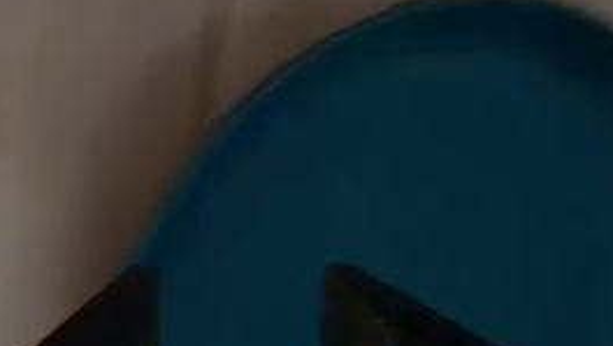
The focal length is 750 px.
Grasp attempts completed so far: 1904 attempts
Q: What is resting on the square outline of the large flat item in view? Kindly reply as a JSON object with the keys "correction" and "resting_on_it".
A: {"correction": "The large flat item has a curved, rounded outline, not a square one.", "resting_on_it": null}
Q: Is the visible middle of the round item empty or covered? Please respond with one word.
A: Empty
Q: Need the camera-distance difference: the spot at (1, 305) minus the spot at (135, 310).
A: 88 millimetres
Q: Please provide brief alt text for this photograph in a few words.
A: Dark teal plate on a pale brownish surface
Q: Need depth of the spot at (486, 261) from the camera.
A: 239 millimetres
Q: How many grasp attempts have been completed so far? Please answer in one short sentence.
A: So far, 1904 grasp attempts have been completed.
